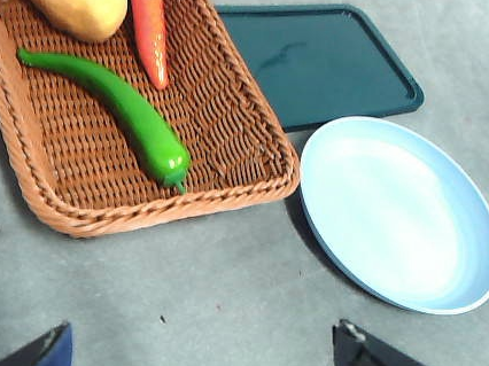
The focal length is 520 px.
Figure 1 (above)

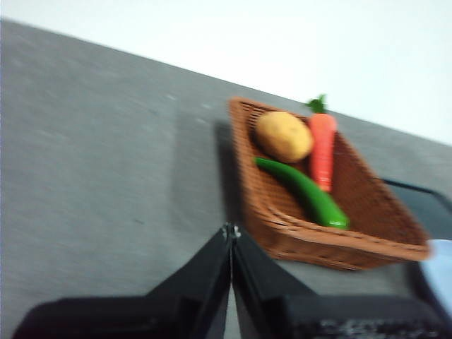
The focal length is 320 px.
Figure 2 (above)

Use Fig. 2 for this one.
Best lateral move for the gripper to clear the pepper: left.
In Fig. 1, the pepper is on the left.
